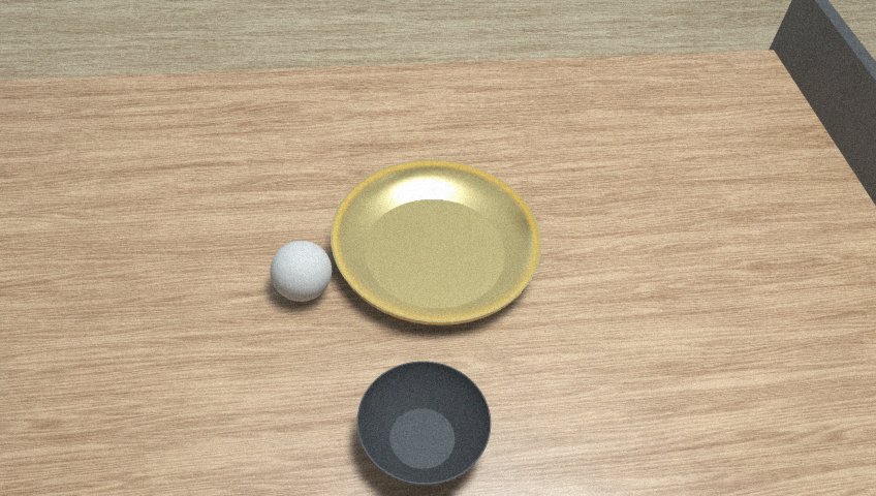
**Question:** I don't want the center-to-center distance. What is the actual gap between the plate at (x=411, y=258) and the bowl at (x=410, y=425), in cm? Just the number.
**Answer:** 5

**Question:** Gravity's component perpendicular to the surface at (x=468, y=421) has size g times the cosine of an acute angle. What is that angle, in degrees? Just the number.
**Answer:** 46

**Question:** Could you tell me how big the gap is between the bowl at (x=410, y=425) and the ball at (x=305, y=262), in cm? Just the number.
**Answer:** 13

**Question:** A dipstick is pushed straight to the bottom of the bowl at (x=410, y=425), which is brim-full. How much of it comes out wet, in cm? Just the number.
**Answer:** 4

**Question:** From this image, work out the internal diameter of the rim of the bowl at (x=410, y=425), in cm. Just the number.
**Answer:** 13

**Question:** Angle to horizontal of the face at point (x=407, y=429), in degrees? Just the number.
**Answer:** 0

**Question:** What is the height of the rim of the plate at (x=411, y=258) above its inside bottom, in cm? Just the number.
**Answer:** 3

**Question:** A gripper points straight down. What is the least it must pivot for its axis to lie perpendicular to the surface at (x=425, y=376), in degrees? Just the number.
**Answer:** 56

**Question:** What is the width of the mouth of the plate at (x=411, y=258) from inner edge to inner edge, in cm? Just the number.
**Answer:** 24

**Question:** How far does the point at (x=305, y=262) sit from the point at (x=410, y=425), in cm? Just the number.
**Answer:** 20

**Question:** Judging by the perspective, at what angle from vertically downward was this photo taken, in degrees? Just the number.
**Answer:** 39

